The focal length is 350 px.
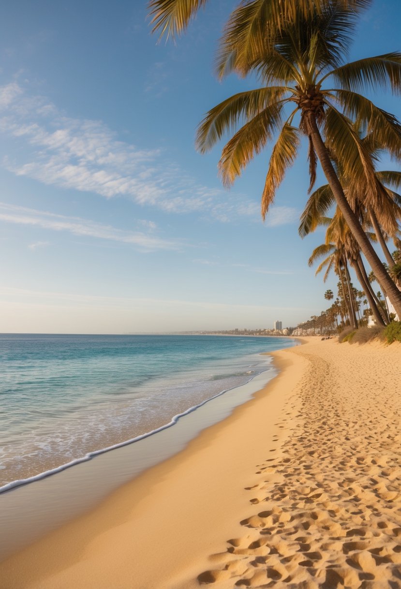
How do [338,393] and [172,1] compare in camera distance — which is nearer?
[172,1]

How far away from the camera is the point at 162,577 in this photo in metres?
2.78

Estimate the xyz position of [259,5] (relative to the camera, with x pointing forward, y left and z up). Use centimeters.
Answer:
(752, -128, 619)

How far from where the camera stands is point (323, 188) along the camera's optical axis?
1856cm

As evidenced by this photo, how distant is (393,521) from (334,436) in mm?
3069

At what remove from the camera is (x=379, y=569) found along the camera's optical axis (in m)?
2.46

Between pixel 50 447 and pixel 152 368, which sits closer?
pixel 50 447

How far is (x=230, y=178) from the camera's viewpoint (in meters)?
10.3

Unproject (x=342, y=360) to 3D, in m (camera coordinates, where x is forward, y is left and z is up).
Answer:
(21.88, -8.84, -4.12)

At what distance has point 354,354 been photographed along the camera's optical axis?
929 inches

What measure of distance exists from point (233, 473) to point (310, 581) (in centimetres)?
274

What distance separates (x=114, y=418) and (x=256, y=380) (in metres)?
9.91

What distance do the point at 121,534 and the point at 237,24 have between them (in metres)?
9.90

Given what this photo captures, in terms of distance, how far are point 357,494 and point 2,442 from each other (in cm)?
748

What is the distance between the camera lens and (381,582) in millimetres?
2338

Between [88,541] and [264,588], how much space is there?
7.09 ft

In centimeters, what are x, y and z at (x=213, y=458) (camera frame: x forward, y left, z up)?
(614, -22, -287)

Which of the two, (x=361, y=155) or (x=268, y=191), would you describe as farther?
(x=268, y=191)

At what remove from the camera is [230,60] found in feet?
31.4

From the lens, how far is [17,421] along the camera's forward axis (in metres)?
10.1

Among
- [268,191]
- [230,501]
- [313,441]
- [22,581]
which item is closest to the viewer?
[22,581]

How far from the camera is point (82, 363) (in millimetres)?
34000

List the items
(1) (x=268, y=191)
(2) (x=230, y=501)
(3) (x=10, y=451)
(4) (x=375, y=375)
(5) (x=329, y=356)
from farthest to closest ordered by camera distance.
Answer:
1. (5) (x=329, y=356)
2. (4) (x=375, y=375)
3. (1) (x=268, y=191)
4. (3) (x=10, y=451)
5. (2) (x=230, y=501)
